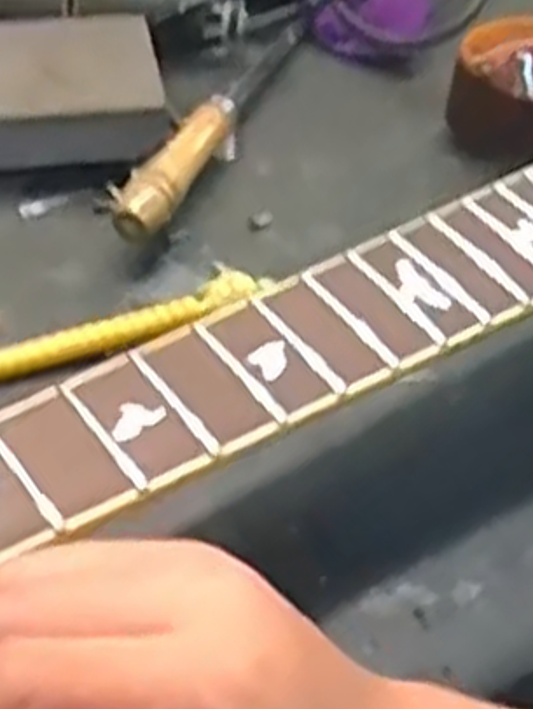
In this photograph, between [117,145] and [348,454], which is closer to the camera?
[348,454]

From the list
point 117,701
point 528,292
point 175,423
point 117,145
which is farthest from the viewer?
point 117,145

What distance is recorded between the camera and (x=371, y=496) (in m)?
0.475

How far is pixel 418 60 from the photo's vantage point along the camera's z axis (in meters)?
0.600

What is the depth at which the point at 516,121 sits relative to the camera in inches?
21.64

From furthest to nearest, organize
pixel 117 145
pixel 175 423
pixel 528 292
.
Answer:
pixel 117 145 > pixel 528 292 > pixel 175 423

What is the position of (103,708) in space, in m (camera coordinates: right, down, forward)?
(-0.036, 0.078, 0.280)

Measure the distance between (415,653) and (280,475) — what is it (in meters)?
0.084

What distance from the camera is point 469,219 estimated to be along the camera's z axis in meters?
0.456

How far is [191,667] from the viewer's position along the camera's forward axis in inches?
11.25

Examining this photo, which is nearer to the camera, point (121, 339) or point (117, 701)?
point (117, 701)

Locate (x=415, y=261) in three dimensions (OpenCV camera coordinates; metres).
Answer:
(0.051, -0.032, 0.440)

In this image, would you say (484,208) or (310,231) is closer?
(484,208)

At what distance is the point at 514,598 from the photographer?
1.414 ft

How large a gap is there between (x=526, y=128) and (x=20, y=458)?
285 millimetres

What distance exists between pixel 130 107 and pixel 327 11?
0.488 ft

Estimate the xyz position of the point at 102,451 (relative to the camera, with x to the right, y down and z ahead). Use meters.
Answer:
(-0.048, 0.028, 0.372)

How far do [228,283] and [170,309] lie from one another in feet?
0.081

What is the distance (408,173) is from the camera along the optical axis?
0.567m

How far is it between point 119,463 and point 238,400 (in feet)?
0.145

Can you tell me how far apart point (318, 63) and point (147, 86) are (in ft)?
0.400

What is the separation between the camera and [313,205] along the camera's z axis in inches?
21.68

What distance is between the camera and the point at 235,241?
1.734 feet
